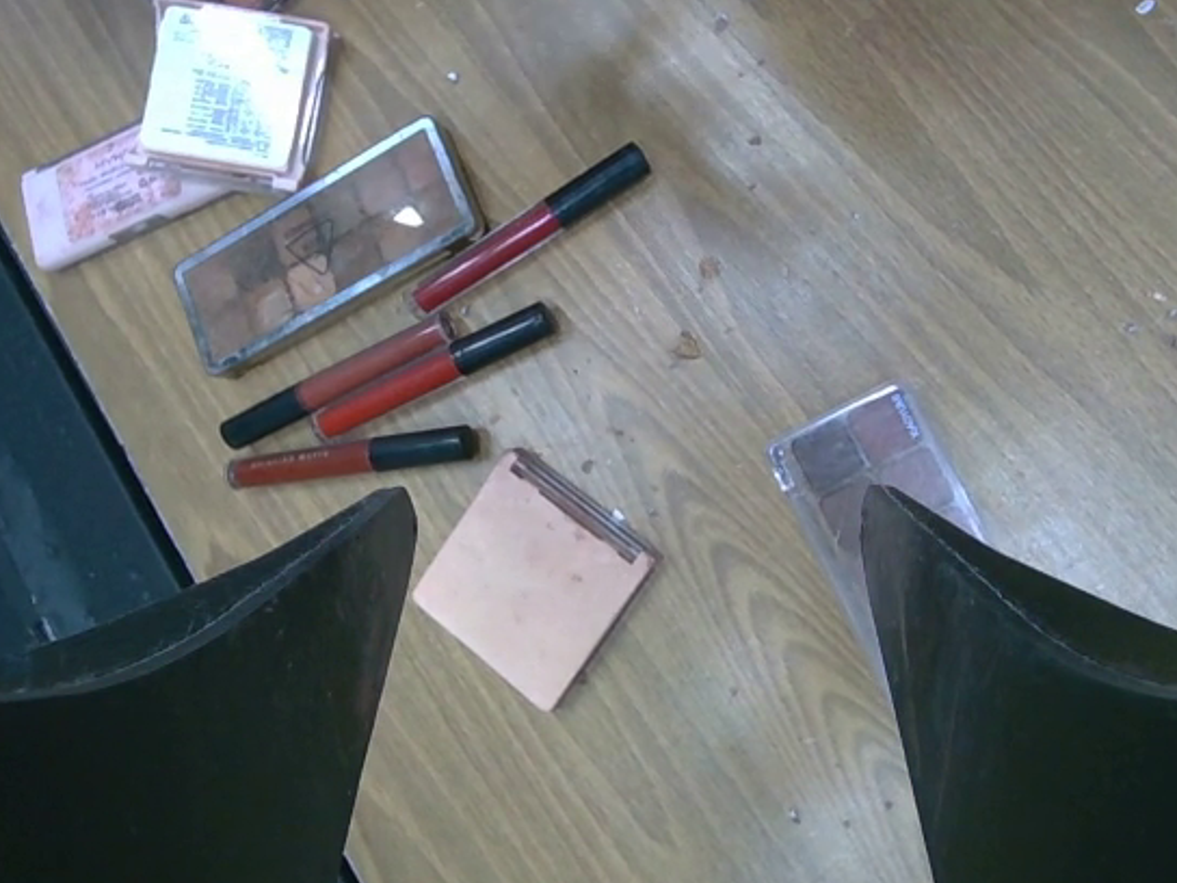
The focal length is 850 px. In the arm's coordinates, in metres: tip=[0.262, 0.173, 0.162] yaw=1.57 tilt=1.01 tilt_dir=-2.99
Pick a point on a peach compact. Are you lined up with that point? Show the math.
Peach compact: pixel (535, 607)
Going straight down, the gripper lands at: (749, 502)
Gap right in the image ≈ -0.075 m
Gap up in the image ≈ -0.036 m
Image right, in the arm's axes = (cos(yaw), sin(yaw)) = (cos(1.57), sin(1.57)) = (0.001, 1.000)
Image up, in the arm's axes = (-sin(yaw), cos(yaw)) = (-1.000, 0.001)
Move = gap right × image right + gap up × image up = -0.075 × (0.001, 1.000) + (-0.036) × (-1.000, 0.001) = (0.036, -0.075) m
New position = tip + move = (0.262, 0.173) + (0.036, -0.075) = (0.298, 0.098) m
Length of the move = √(0.036² + (-0.075)²) = 0.083 m
Lined up (within 0.02 m)? 0.083 ≥ 0.02, so no
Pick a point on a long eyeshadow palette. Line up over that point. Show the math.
Long eyeshadow palette: pixel (327, 247)
Going straight down, the gripper lands at: (749, 502)
Gap right in the image ≈ -0.161 m
Gap up in the image ≈ 0.099 m
Image right, in the arm's axes = (cos(yaw), sin(yaw)) = (cos(1.57), sin(1.57)) = (0.001, 1.000)
Image up, in the arm's axes = (-sin(yaw), cos(yaw)) = (-1.000, 0.001)
Move = gap right × image right + gap up × image up = -0.161 × (0.001, 1.000) + 0.099 × (-1.000, 0.001) = (-0.099, -0.161) m
New position = tip + move = (0.262, 0.173) + (-0.099, -0.161) = (0.163, 0.012) m
Length of the move = √((-0.099)² + (-0.161)²) = 0.189 m
Lined up before moving (within 0.02 m)? 0.189 ≥ 0.02, so no
